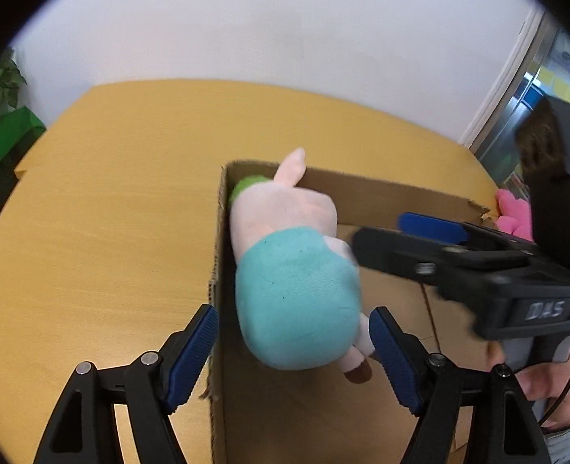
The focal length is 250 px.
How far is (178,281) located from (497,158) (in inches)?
42.38

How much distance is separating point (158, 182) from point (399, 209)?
0.327m

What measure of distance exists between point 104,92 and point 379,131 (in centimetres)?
73.8

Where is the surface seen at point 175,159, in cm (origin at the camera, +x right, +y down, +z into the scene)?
(-16.5, -10.9, 33.8)

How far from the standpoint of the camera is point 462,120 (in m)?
0.717

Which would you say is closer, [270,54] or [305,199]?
[305,199]

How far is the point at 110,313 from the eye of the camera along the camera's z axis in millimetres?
191

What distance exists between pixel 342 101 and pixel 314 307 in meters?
0.666

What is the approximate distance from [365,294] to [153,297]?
225 mm

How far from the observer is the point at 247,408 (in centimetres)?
17.1

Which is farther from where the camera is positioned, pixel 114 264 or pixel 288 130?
pixel 288 130

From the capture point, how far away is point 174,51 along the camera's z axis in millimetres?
493

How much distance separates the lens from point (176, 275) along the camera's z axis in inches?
9.29

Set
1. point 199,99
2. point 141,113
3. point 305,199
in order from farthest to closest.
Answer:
point 199,99 > point 141,113 > point 305,199

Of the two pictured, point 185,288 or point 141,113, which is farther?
point 141,113

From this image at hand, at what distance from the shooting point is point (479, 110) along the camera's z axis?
656 millimetres

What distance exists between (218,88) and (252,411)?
0.630 metres

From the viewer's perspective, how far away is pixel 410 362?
6.8 centimetres

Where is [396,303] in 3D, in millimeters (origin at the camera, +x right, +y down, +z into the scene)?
(132, 83, 264)

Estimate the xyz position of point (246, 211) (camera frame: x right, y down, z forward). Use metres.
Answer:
(-0.029, -0.016, 0.187)

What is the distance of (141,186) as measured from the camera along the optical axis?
0.962ft

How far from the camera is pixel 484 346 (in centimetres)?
24.5

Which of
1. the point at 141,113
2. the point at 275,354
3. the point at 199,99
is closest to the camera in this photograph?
the point at 275,354
